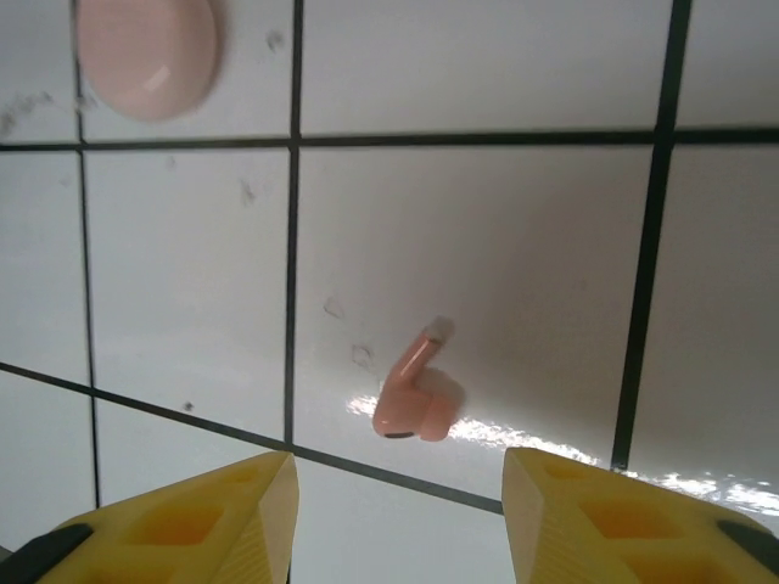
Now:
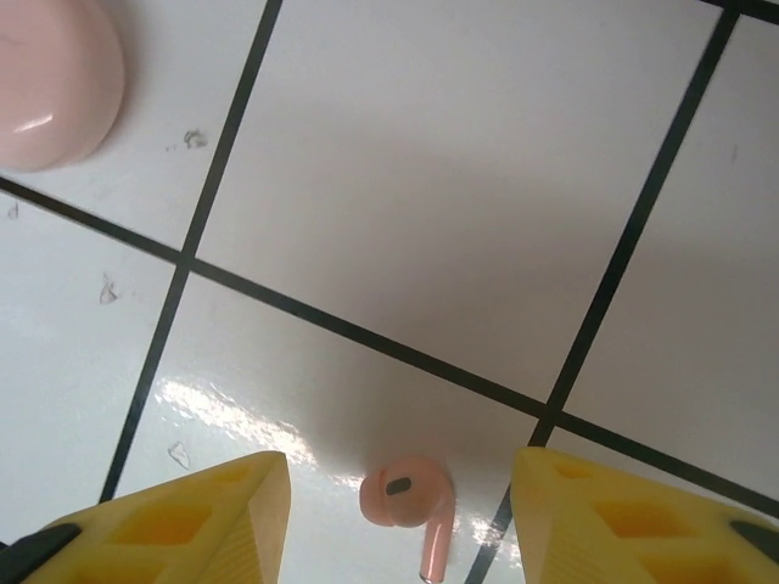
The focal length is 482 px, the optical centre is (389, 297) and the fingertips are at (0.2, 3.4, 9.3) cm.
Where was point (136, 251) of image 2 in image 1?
[257, 152]
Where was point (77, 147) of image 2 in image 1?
[193, 83]
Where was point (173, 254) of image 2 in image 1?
[284, 142]
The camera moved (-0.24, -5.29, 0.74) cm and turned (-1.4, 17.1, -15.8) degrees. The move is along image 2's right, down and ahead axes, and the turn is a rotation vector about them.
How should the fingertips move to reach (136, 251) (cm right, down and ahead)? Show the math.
Match in image 1: (257, 152)
Lens distortion: small
Corrected for the turn = (257, 152) rotated by (1.4, -17.1, 15.8) degrees = (139, 64)
Disparity in y = 64 - 251 = -187 px
Pixels from centre = 64 - 297 = -233 px
Depth = (focal length × move down - pixels from centre × move ahead) / disparity = (482 × (-5.29) - (-233) × 0.74) / (-187) = (-2549.78 - (-172.42)) / (-187) = -2377.36 / (-187) = 12.7 cm
Right of the camera = (x - centre x) × depth / focal length = (136 - 389) × 12.7 / 482 = -6.7 cm
Down from the camera = (y - centre y) × depth / focal length = (251 - 297) × 12.7 / 482 = -1.2 cm
From the fingertips = (right, down, depth) - fingertips = (-6.7, -1.2, 12.7) - (0.2, 3.4, 9.3) = (-6.9, -4.6, 3.4) cm
Is that point where the fingertips would close? no
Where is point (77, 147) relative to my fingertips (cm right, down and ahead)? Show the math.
Match in image 1: (193, 83)
Lens distortion: small
Corrected for the turn = (193, 83) rotated by (1.4, -17.1, 15.8) degrees = (81, -45)
Disparity in y = -45 - 147 = -192 px
Pixels from centre = -45 - 297 = -342 px
Depth = (focal length × move down - pixels from centre × move ahead) / disparity = (482 × (-5.29) - (-342) × 0.74) / (-192) = (-2549.78 - (-253.08)) / (-192) = -2296.7 / (-192) = 12.0 cm
Right of the camera = (x - centre x) × depth / focal length = (77 - 389) × 12.0 / 482 = -7.8 cm
Down from the camera = (y - centre y) × depth / focal length = (147 - 297) × 12.0 / 482 = -3.7 cm
From the fingertips = (right, down, depth) - fingertips = (-7.8, -3.7, 12.0) - (0.2, 3.4, 9.3) = (-8.0, -7.1, 2.7) cm
Is that point where the fingertips would close? no
